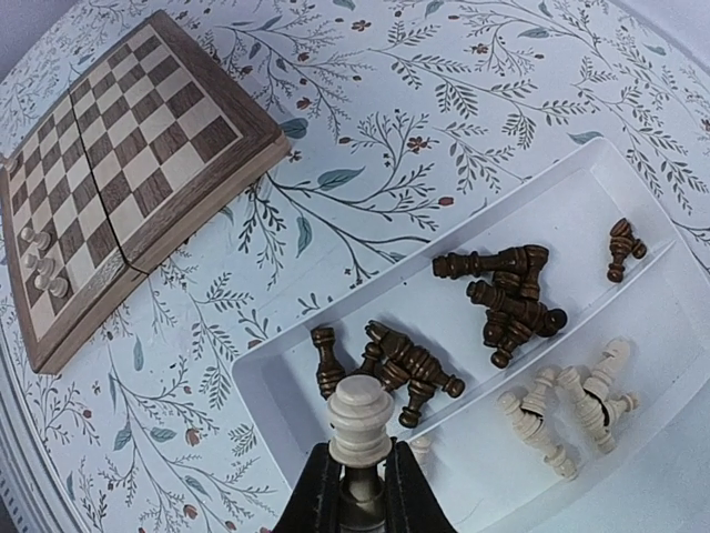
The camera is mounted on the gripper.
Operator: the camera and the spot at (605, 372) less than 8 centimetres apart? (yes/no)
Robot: No
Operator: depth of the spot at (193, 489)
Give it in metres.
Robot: 0.208 metres
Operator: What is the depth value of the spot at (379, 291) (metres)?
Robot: 0.220 metres
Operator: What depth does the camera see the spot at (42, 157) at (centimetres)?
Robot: 29.3 centimetres
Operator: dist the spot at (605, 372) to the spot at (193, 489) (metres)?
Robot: 0.269 metres
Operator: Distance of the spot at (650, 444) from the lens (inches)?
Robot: 6.6 inches
